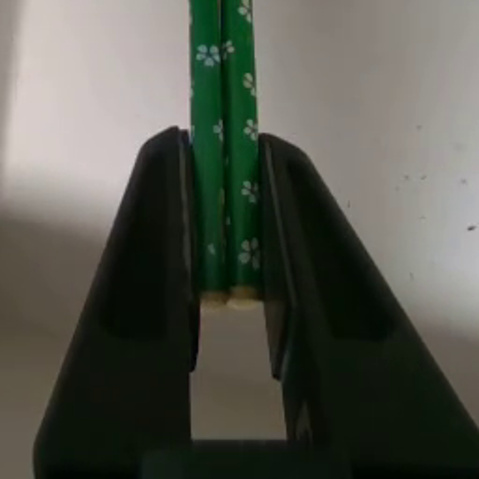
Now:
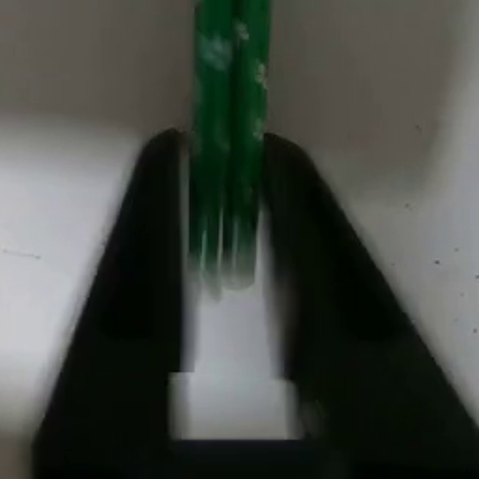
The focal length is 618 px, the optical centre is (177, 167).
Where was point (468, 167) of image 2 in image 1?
[410, 110]
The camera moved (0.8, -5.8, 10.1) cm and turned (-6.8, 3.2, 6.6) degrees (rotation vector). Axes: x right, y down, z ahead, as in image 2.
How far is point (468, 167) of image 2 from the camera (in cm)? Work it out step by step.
Match in image 1: (410, 110)
Lens distortion: small
With the camera's turn undone = (410, 110) rotated by (6.8, -3.2, -6.6) degrees = (363, 12)
Shift in y = 12 − 167 = -155 px
Pixels from centre = 12 − 167 = -155 px
Depth = (focal length × move down − pixels from centre × move ahead) ÷ shift = (618 × (-5.8) − (-155) × 10.1) ÷ (-155) = (-3584.4 − (-1565.5)) ÷ (-155) = -2018.9 ÷ (-155) = 13.0 cm
